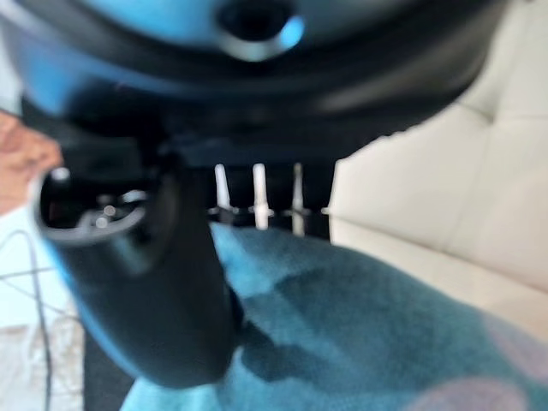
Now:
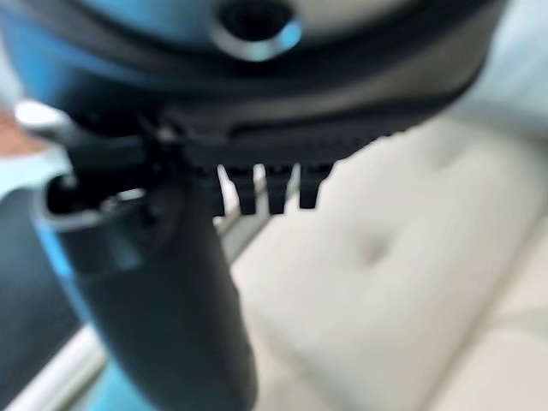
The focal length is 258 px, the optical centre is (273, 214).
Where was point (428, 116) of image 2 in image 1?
on the gripper
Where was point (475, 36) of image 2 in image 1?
on the gripper
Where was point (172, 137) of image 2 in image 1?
on the gripper
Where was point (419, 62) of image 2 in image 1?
on the gripper
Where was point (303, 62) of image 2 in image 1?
on the gripper
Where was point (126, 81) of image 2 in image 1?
on the gripper
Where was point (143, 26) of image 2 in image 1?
on the gripper
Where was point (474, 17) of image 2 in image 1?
on the gripper
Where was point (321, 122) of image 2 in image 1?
on the gripper
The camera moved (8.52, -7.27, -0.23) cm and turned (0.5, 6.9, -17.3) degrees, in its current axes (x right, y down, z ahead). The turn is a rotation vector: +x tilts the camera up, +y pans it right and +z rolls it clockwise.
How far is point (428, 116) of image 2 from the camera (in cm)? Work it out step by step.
Match in image 1: it moves with the camera, so can't triangulate
Depth by eye ≈ 5.8 cm
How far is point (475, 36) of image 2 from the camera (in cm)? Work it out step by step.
Match in image 1: it moves with the camera, so can't triangulate
Depth by eye ≈ 4.7 cm
